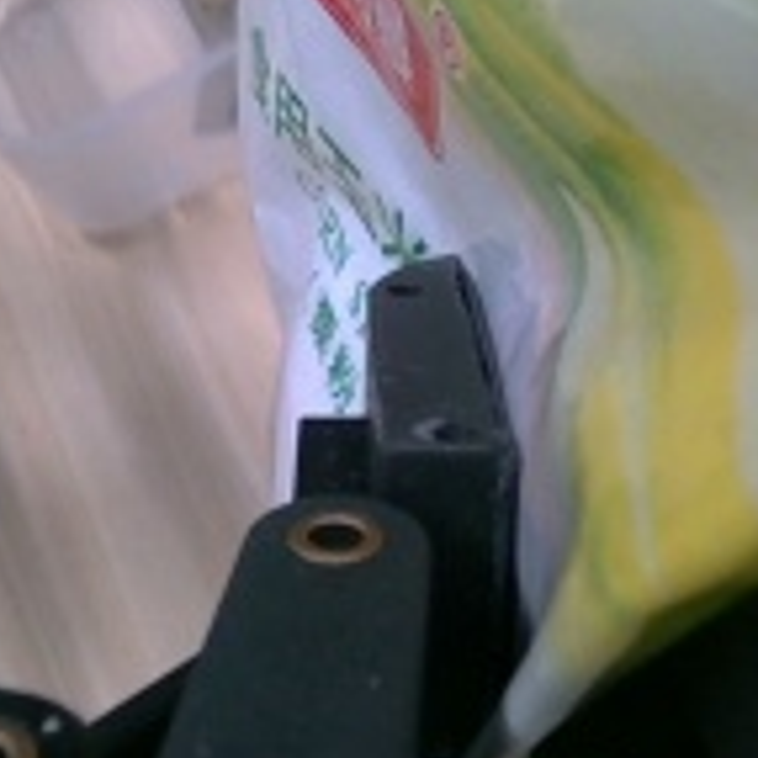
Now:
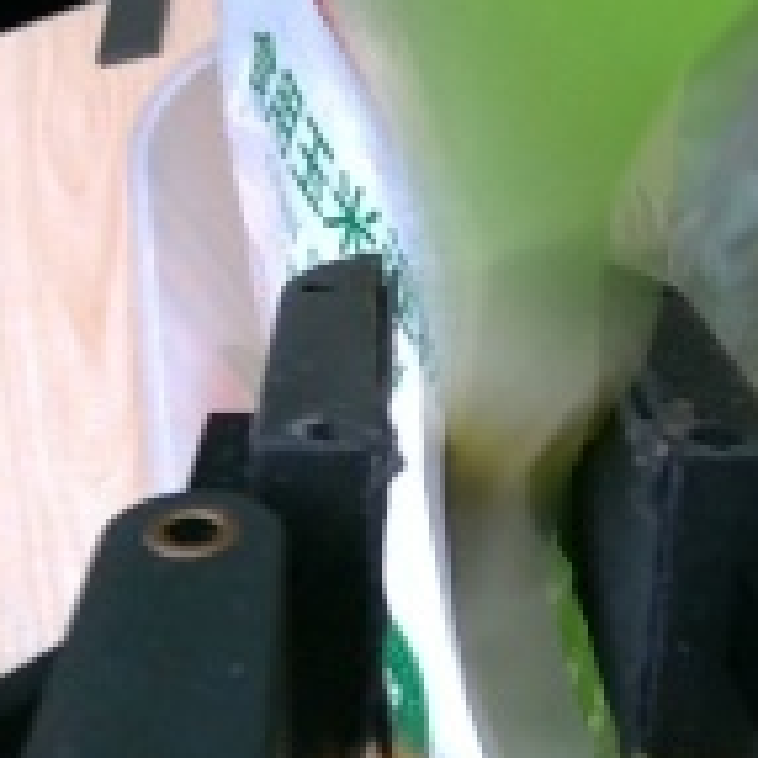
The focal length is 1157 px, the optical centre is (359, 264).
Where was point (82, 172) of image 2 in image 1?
out of view
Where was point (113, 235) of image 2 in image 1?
out of view
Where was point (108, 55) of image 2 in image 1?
out of view
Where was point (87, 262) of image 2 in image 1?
out of view
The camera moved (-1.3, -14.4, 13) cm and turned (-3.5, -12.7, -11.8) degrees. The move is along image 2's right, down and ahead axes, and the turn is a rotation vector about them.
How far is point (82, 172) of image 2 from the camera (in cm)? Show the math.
Same point in image 1: out of view, so can't triangulate
Estimated depth ≈ 34.9 cm
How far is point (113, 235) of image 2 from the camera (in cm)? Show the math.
Same point in image 1: out of view, so can't triangulate
Estimated depth ≈ 33.0 cm
